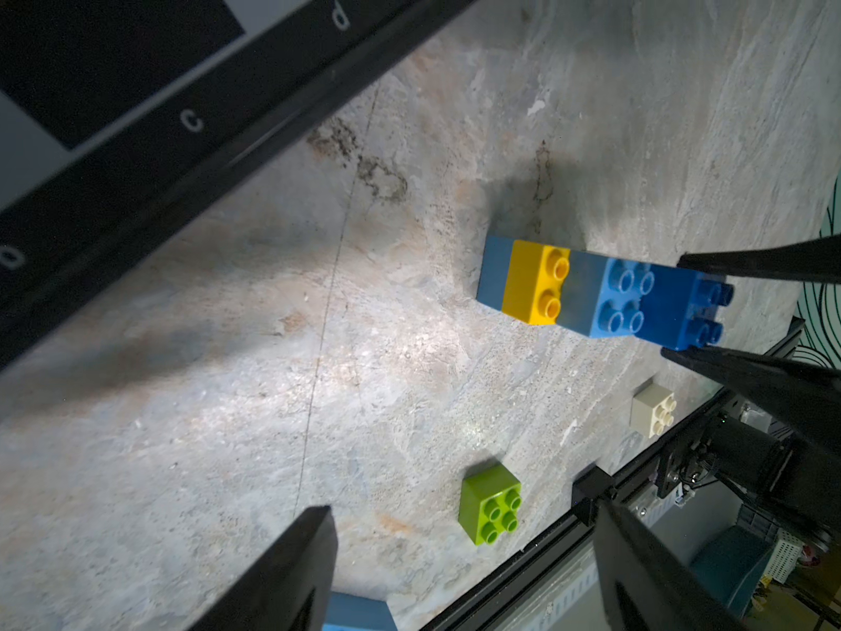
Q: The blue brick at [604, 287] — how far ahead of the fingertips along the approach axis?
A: Still 7.1 centimetres.
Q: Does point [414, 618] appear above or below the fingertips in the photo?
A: Point [414, 618] appears below the fingertips in the photo.
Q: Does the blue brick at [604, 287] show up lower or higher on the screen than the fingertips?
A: In the image, the blue brick at [604, 287] appears higher than the fingertips.
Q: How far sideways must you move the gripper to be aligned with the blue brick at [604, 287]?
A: Something like 5.7 centimetres to the right.
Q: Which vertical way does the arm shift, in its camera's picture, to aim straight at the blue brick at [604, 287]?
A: Up, in the camera frame.
